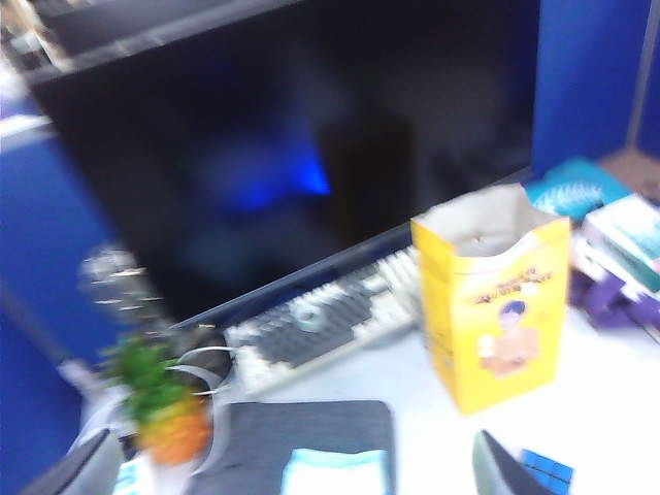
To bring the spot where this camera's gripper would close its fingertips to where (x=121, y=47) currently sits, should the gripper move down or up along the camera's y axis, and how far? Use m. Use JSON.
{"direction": "up", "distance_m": 0.237}

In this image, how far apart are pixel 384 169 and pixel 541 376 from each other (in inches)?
14.29

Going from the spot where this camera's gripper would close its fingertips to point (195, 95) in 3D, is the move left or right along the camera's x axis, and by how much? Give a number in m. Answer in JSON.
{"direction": "left", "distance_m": 0.147}

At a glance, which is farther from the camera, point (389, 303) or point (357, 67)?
point (389, 303)

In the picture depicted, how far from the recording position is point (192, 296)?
25.58 inches

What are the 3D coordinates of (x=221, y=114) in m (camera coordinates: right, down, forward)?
(-0.134, -0.152, 0.534)

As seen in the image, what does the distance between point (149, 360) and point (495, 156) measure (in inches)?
22.91

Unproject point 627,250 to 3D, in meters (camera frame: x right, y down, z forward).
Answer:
(0.425, 0.002, 0.694)

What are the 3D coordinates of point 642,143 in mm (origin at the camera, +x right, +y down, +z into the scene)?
(646, -223, 999)

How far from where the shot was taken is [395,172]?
67.2 cm

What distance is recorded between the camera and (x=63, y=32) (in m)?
0.644

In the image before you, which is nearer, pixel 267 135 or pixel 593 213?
pixel 267 135

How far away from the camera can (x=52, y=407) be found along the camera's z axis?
71.4 centimetres

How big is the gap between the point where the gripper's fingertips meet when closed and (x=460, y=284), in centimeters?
44.9

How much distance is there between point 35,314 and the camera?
71.1 cm

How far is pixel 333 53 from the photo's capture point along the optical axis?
0.545 metres

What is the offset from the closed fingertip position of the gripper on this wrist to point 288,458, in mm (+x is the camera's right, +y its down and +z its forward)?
(-60, 250, 550)

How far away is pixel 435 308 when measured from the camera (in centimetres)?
61.0

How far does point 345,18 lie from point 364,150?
6.48 inches

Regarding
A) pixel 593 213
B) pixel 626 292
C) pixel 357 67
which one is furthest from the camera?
pixel 593 213

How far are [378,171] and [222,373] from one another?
420mm

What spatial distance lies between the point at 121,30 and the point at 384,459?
69.2cm

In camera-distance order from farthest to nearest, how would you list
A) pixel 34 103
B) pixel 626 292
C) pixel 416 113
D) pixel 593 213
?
pixel 593 213 > pixel 626 292 > pixel 416 113 > pixel 34 103

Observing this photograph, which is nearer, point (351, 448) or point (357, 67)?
point (357, 67)

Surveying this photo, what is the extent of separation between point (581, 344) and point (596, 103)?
499 mm

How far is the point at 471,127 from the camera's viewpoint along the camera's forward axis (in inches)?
26.89

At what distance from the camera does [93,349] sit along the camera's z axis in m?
0.785
